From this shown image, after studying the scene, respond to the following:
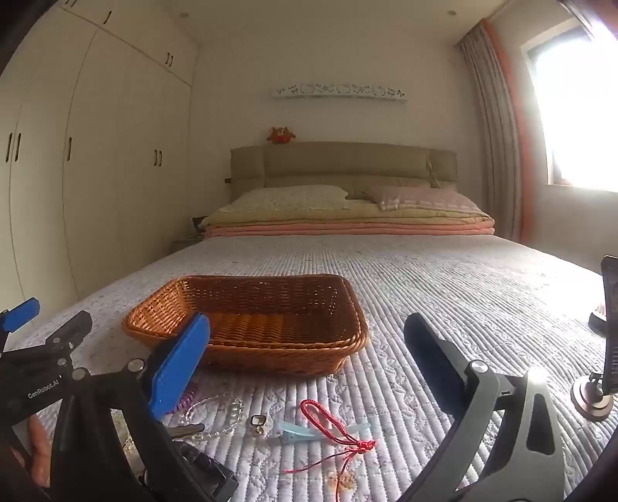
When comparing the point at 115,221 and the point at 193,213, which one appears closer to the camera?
the point at 115,221

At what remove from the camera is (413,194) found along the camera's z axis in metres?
1.242

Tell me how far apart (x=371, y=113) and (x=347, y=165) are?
22.34 inches

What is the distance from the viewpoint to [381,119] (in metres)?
1.718

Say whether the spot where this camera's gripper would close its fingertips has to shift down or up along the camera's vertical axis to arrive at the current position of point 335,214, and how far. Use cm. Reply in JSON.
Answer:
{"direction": "up", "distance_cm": 22.3}

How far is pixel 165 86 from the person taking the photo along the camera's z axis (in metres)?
1.348

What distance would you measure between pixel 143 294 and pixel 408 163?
1857 mm

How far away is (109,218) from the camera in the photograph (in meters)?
1.039

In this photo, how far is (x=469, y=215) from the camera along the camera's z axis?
3.842ft

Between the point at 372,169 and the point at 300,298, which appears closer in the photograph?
the point at 300,298

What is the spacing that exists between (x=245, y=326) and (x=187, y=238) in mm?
1778

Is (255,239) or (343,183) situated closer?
(255,239)

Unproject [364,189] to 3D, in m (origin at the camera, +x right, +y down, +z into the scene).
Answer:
(0.403, -0.449, 1.650)

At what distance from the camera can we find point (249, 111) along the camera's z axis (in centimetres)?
177.3

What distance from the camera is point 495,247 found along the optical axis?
827 millimetres

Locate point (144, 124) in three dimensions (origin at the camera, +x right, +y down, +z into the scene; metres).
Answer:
(-1.179, -0.910, 1.232)

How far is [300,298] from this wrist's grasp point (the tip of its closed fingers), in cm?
24.0

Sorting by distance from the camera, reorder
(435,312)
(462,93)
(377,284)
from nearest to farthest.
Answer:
(435,312), (377,284), (462,93)

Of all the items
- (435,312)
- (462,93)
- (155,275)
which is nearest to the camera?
(435,312)

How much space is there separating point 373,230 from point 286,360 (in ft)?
3.462

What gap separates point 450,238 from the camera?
3.438 feet

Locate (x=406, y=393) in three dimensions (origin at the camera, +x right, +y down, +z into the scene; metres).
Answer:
(0.100, 0.145, 0.196)

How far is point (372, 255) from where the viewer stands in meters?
0.773

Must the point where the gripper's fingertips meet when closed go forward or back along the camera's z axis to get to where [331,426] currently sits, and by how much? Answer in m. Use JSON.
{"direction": "forward", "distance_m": 0.038}

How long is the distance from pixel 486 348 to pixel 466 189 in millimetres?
2086

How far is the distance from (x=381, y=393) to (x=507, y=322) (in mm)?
272

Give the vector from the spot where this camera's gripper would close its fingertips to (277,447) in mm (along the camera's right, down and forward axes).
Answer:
(-26, 123, 15)
